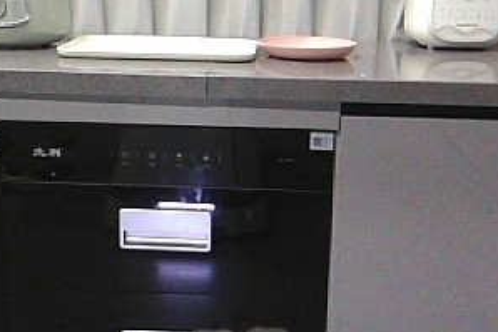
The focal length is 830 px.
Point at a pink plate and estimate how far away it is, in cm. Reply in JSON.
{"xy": [293, 47], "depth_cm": 157.4}
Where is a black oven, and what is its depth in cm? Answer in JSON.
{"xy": [151, 236], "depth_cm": 149.4}
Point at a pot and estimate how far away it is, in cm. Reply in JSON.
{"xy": [14, 10], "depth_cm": 160.2}
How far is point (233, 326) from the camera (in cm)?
153.9
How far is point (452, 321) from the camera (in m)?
1.51
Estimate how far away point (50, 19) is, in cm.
166.0
